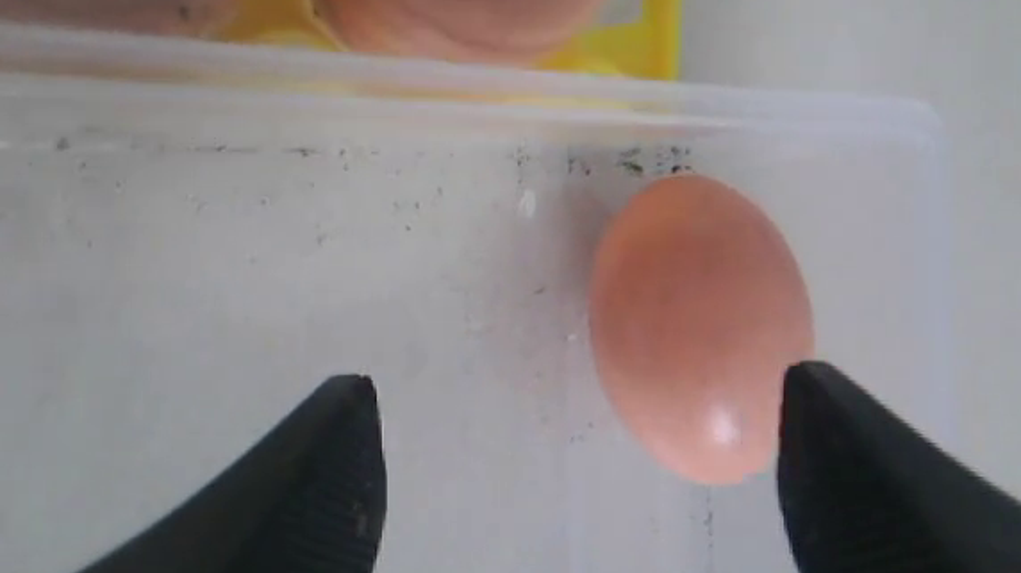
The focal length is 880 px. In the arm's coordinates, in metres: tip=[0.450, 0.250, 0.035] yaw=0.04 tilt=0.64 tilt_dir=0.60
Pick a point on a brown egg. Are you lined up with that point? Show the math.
Brown egg: at (700, 302)
Spot straight below the gripper: (414, 354)
Offset right in the image ≈ 0.034 m
Offset up in the image ≈ 0.014 m
Image right, in the arm's axes = (cos(yaw), sin(yaw)) = (cos(0.04), sin(0.04)) = (0.999, 0.040)
Image up, in the arm's axes = (-sin(yaw), cos(yaw)) = (-0.040, 0.999)
Move = offset right × image right + offset up × image up = 0.034 × (0.999, 0.040) + 0.014 × (-0.040, 0.999) = (0.033, 0.015) m
Goal = tip + move = (0.450, 0.250) + (0.033, 0.015) = (0.483, 0.265) m
Length of the move = √(0.033² + 0.015²) = 0.036 m
Lined up (within 0.02 m)? 0.036 ≥ 0.02, so no
